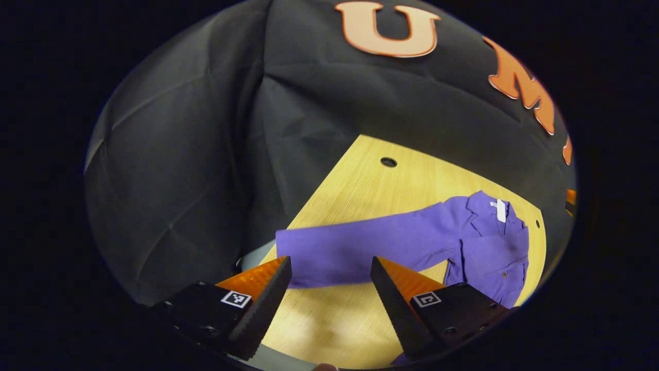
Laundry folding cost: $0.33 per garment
> If I'm looking through this camera, how far away is the light wooden table @ (370, 190)?
Close to 400 mm.
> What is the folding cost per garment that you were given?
The folding cost is $0.33 per garment.
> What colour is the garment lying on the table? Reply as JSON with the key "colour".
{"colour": "purple"}
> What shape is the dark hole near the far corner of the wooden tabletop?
Round
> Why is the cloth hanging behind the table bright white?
It isn't white; it's black.
